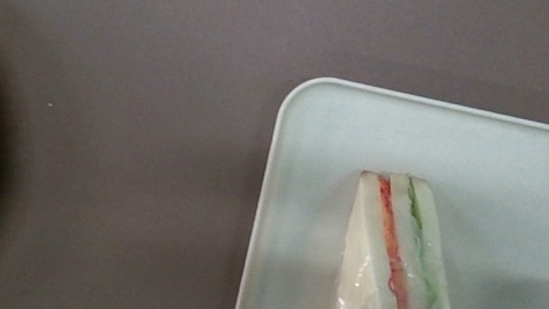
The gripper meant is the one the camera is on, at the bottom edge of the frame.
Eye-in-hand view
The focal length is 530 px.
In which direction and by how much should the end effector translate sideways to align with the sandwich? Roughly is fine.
10 cm to the right to line up with the sandwich.
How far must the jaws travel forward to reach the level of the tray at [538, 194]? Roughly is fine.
About 19 cm along the axis.
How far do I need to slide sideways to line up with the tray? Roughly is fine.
Estimate: 21 cm to the right.
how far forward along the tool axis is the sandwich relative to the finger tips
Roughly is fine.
Approximately 13 cm.
